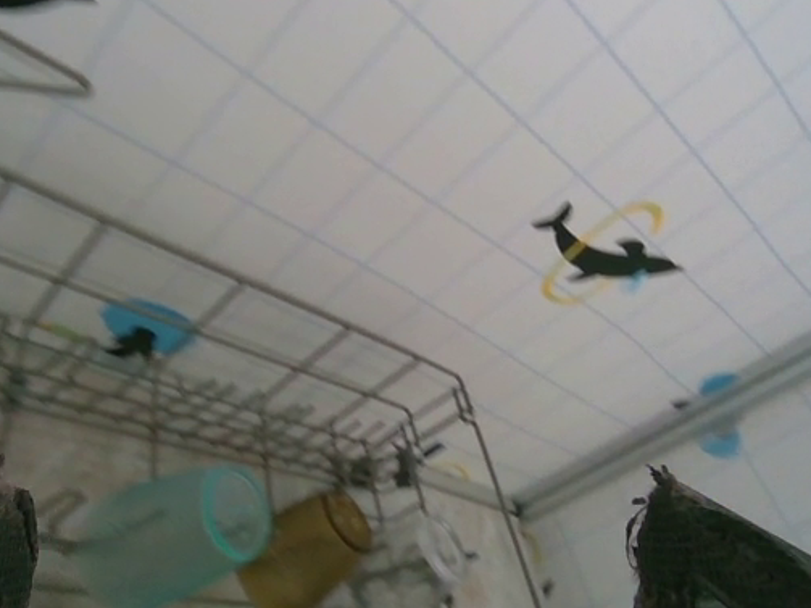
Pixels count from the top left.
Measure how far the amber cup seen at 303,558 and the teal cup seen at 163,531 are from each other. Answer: ~11.4 cm.
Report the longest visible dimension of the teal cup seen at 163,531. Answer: ~12.2 cm.
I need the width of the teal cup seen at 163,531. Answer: ~7.2 cm.
